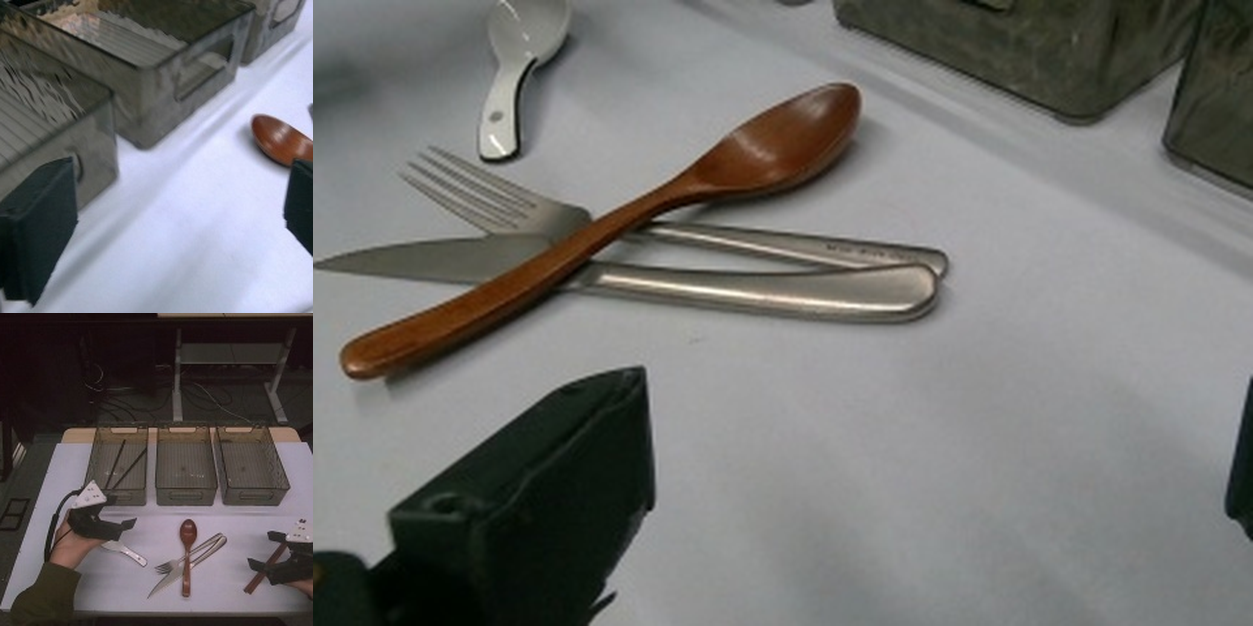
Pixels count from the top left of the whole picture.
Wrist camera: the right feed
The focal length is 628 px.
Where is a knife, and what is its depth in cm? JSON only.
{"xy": [624, 279], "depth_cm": 19.6}
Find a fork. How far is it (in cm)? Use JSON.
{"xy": [743, 242], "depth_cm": 20.1}
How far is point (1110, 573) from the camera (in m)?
0.129
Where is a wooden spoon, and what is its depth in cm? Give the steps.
Location: (702, 179)
Endpoints: (341, 368), (856, 110)
Apparent size = √((856 − 341)² + (368 − 110)²) = 576 px
True size ≈ 17.6 cm
Depth = focal length × true size ÷ apparent size = 628 × 17.6 ÷ 576 = 19.2 cm
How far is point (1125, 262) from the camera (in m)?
0.182
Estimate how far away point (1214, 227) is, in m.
0.186
